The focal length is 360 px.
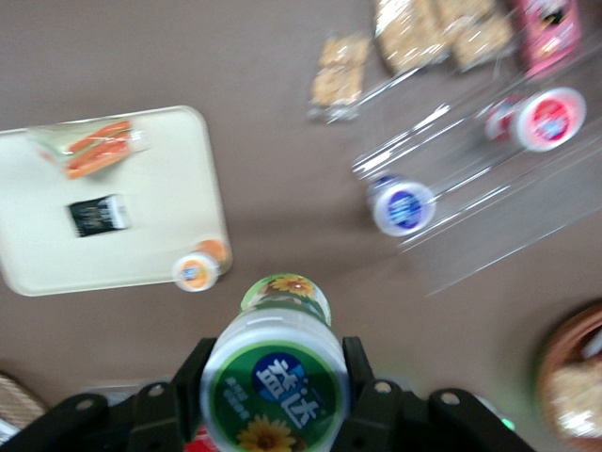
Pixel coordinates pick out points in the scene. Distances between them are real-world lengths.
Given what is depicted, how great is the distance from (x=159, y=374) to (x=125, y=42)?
1.797 ft

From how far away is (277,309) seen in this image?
14.2 centimetres

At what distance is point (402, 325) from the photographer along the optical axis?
23.92 inches

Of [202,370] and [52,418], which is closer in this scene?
[52,418]

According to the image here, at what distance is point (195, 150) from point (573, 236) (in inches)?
23.42

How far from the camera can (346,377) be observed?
127mm

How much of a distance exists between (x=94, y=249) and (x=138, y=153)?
181mm

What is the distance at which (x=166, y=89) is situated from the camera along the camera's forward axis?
0.523m

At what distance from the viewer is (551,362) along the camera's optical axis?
1.866 ft

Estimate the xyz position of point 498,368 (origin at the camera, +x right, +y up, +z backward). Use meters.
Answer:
(0.334, -0.246, -0.621)

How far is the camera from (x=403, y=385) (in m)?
0.638

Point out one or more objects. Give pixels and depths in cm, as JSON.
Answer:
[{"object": "gum", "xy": [275, 379], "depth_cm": 12.6}]

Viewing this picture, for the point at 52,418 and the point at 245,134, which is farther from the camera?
the point at 245,134

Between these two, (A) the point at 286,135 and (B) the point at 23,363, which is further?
(B) the point at 23,363

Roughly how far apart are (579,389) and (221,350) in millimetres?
672

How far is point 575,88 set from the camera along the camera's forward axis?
0.500 metres

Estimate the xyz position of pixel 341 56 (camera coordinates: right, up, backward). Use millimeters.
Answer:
(48, 223, -472)

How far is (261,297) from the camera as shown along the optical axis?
176mm
